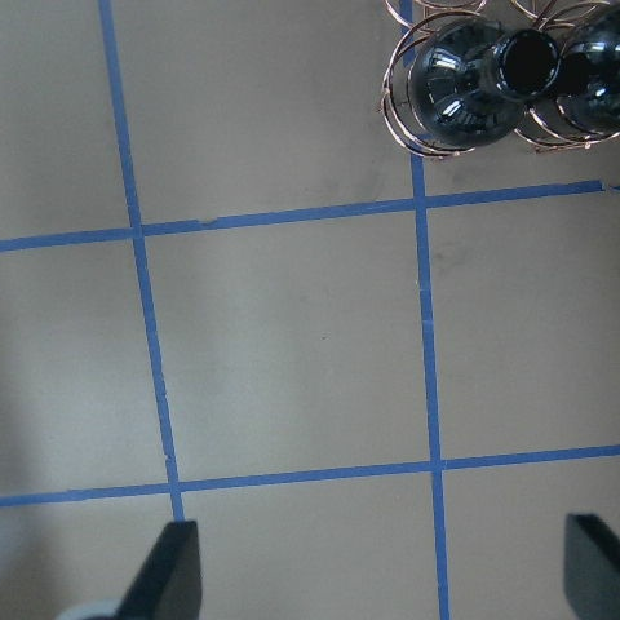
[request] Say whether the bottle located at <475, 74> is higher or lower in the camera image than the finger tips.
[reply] Higher.
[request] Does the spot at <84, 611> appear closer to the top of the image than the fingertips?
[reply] No.
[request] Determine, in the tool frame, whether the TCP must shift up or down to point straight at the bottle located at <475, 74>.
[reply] Up.
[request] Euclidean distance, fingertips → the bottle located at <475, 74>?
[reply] Roughly 23.8 cm.
